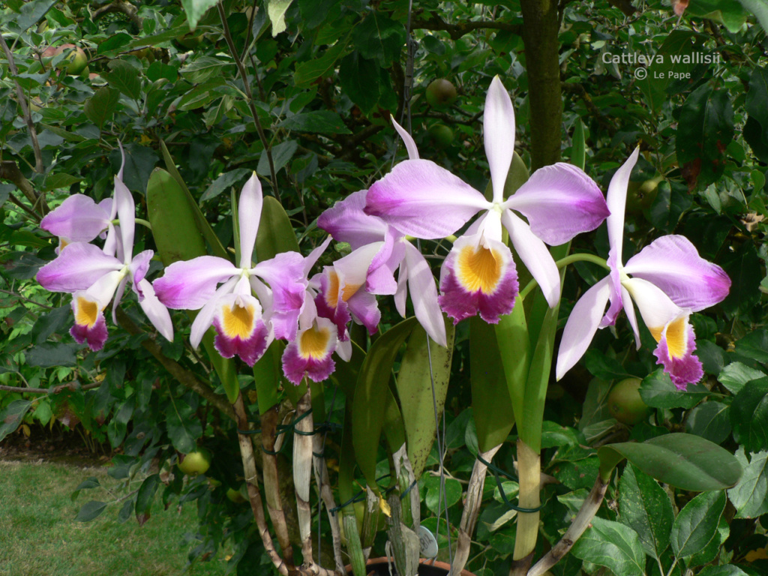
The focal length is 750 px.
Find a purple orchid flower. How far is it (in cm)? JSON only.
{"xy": [483, 244], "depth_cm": 47.3}
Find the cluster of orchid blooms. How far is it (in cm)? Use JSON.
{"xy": [392, 265], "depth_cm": 51.3}
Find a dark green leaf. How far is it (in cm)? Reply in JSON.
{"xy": [421, 391], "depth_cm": 60.3}
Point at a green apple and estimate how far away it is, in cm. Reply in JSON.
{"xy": [628, 402], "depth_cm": 80.4}
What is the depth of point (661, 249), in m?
0.489
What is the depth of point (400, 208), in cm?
46.2
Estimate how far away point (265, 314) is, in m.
0.566
